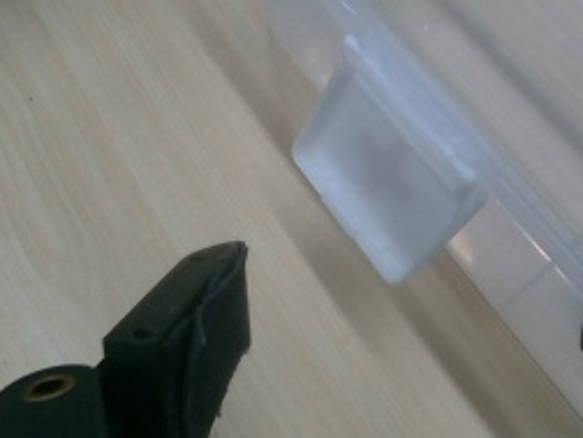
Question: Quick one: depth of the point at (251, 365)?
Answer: 0.223 m

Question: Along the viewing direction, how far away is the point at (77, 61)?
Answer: 0.298 m

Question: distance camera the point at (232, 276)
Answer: 0.091 m

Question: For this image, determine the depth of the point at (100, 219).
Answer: 0.260 m

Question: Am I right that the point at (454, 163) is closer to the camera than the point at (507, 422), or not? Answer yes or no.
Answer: Yes

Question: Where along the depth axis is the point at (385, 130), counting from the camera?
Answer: 0.165 m

